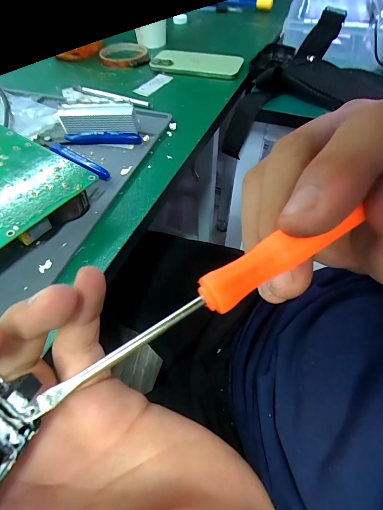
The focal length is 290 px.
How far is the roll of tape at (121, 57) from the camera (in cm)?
49.6
